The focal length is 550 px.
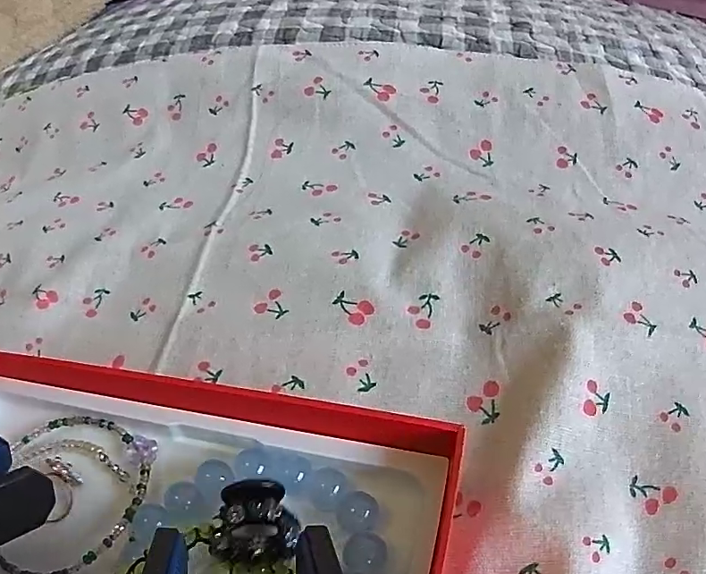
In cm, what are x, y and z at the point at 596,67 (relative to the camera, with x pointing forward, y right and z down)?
(29.6, 15.2, -13.8)

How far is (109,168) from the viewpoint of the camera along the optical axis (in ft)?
1.033

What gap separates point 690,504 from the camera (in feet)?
0.518

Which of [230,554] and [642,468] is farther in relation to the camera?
[642,468]

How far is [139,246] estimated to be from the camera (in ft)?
0.872

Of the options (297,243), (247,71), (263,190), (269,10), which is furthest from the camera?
(269,10)

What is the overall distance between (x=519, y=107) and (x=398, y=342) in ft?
0.539

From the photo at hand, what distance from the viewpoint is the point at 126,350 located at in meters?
0.227

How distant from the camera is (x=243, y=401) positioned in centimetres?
14.9

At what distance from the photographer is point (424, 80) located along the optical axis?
11.92 inches

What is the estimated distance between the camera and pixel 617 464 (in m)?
0.172

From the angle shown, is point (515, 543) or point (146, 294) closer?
point (515, 543)

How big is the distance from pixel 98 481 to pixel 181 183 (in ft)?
0.644

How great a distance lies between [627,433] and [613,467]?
1.5 cm

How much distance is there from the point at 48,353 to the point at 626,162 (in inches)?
12.30

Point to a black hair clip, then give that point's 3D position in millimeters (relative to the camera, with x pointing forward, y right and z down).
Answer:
(252,522), at (125, -24, 58)

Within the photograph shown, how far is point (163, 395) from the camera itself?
15.6 cm

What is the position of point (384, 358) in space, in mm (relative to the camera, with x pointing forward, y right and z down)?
(212, 12, 27)
